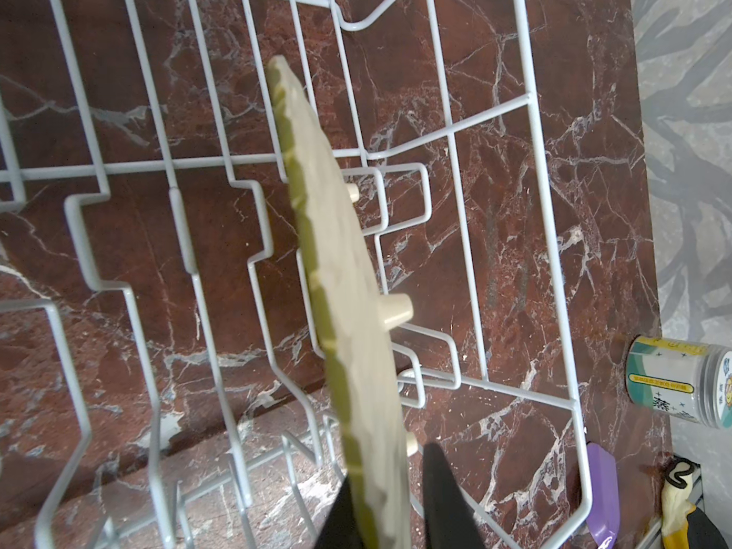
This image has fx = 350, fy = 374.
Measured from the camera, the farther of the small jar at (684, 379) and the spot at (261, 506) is the small jar at (684, 379).
